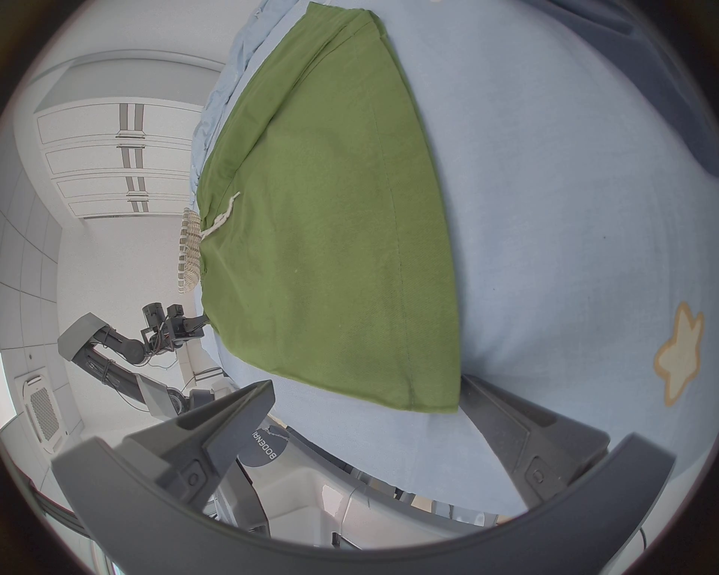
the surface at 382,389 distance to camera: 96 millimeters
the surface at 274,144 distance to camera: 154 millimeters
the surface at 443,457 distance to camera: 79 millimeters
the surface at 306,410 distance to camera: 161 millimeters
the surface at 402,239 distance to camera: 82 millimeters
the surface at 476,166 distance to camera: 61 millimeters
